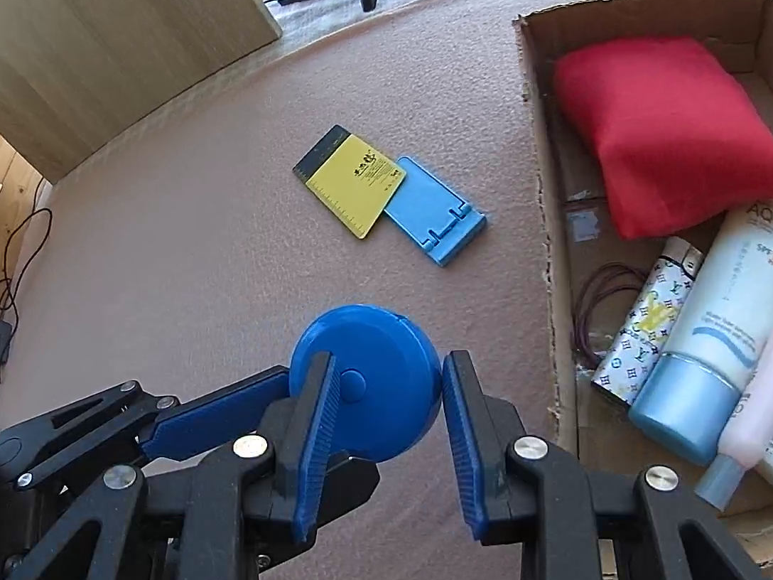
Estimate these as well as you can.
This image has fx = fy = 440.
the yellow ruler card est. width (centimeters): 5.0
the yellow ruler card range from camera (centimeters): 29.5
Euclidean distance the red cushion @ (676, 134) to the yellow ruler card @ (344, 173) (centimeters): 20.9
